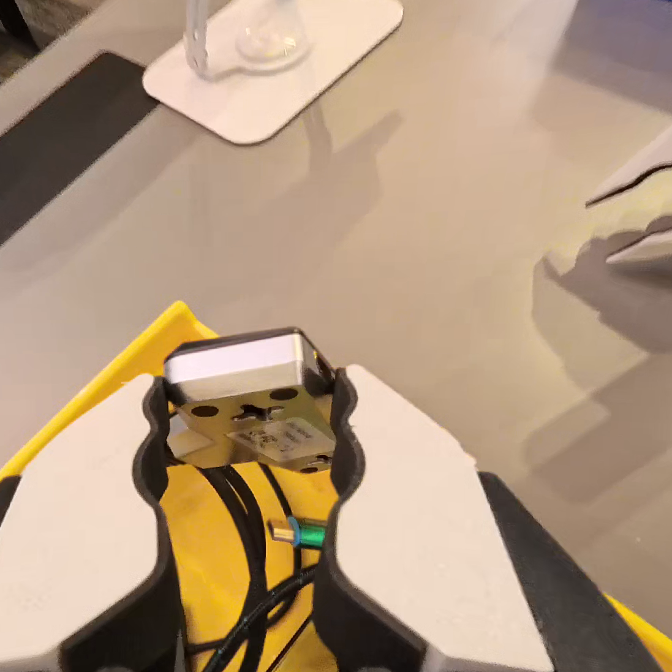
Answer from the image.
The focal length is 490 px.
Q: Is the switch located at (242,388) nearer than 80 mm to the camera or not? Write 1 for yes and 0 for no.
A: 0
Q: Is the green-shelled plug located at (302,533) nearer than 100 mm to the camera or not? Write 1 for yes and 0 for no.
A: 0
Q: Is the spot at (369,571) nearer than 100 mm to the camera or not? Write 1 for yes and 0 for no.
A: 1
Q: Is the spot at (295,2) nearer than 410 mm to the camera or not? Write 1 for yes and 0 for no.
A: 0
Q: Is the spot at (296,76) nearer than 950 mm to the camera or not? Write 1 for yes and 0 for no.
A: 1
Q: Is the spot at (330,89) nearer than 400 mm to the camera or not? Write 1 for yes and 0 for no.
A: 0
